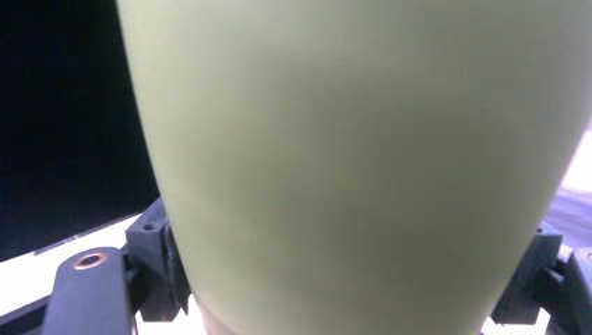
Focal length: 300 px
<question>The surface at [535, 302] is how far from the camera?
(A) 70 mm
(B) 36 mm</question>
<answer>A</answer>
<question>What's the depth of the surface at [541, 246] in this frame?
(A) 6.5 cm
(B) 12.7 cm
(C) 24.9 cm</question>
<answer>A</answer>
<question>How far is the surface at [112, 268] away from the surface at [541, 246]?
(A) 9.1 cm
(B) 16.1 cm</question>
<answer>A</answer>
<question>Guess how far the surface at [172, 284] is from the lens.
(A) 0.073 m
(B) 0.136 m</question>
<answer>A</answer>
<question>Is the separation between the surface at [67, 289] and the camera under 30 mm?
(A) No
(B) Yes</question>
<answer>A</answer>
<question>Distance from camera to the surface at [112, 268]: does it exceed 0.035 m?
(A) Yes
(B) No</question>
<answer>A</answer>
